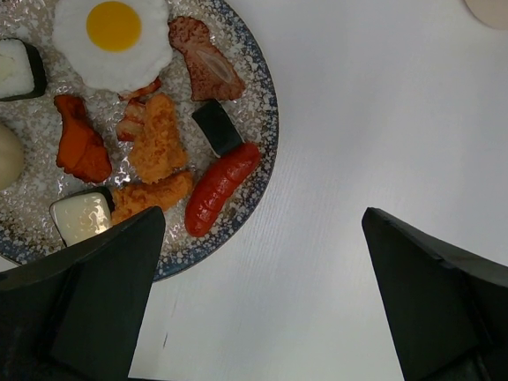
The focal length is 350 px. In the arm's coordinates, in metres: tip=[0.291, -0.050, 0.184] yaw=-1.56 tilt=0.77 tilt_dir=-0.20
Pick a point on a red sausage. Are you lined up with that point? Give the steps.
Red sausage: at (232, 168)
Where the gripper would land, going straight down: (234, 176)
Gap right in the picture ≈ -0.002 m
Gap up in the picture ≈ 0.006 m
Picture right, in the arm's axes = (cos(yaw), sin(yaw)) = (cos(-1.56), sin(-1.56)) = (0.011, -1.000)
Picture up, in the arm's axes = (-sin(yaw), cos(yaw)) = (1.000, 0.011)
Move = gap right × picture right + gap up × picture up = -0.002 × (0.011, -1.000) + 0.006 × (1.000, 0.011) = (0.006, 0.002) m
Goal = tip + move = (0.291, -0.050) + (0.006, 0.002) = (0.297, -0.048) m
Length of the move = √(0.006² + 0.002²) = 0.006 m
Lined up (within 0.02 m)? 0.006 < 0.02, so yes
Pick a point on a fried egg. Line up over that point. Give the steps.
Fried egg: at (111, 30)
Where the gripper would land, going straight down: (234, 176)
Gap right in the picture ≈ -0.093 m
Gap up in the picture ≈ 0.112 m
Picture right, in the arm's axes = (cos(yaw), sin(yaw)) = (cos(-1.56), sin(-1.56)) = (0.011, -1.000)
Picture up, in the arm's axes = (-sin(yaw), cos(yaw)) = (1.000, 0.011)
Move = gap right × picture right + gap up × picture up = -0.093 × (0.011, -1.000) + 0.112 × (1.000, 0.011) = (0.111, 0.094) m
Goal = tip + move = (0.291, -0.050) + (0.111, 0.094) = (0.402, 0.044) m
Length of the move = √(0.111² + 0.094²) = 0.145 m
Lined up already (within 0.02 m)? 0.145 ≥ 0.02, so no
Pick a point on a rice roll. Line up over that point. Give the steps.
Rice roll: at (15, 65)
Where the gripper would land, going straight down: (234, 176)
Gap right in the picture ≈ -0.159 m
Gap up in the picture ≈ 0.083 m
Picture right, in the arm's axes = (cos(yaw), sin(yaw)) = (cos(-1.56), sin(-1.56)) = (0.011, -1.000)
Picture up, in the arm's axes = (-sin(yaw), cos(yaw)) = (1.000, 0.011)
Move = gap right × picture right + gap up × picture up = -0.159 × (0.011, -1.000) + 0.083 × (1.000, 0.011) = (0.081, 0.160) m
Goal = tip + move = (0.291, -0.050) + (0.081, 0.160) = (0.372, 0.110) m
Length of the move = √(0.081² + 0.160²) = 0.179 m
Lined up already (within 0.02 m)? 0.179 ≥ 0.02, so no
